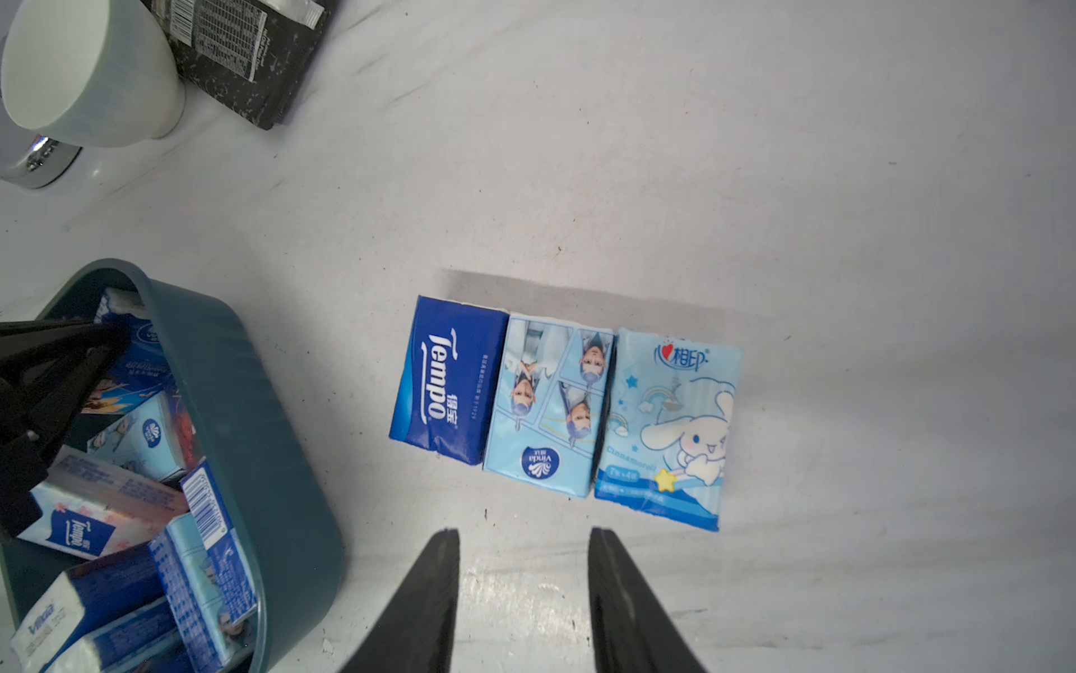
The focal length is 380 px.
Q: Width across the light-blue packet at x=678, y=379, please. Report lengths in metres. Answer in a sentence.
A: The real width of the light-blue packet at x=678, y=379 is roughly 0.048 metres.
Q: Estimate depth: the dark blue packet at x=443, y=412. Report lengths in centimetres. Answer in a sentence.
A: The camera is separated from the dark blue packet at x=443, y=412 by 18.7 centimetres.
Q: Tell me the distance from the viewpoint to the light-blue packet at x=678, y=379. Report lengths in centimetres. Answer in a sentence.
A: The light-blue packet at x=678, y=379 is at a depth of 15.9 centimetres.
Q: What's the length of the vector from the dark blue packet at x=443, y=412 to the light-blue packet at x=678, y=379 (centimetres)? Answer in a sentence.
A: In the real scene, the dark blue packet at x=443, y=412 and the light-blue packet at x=678, y=379 are separated by 11.1 centimetres, point to point.
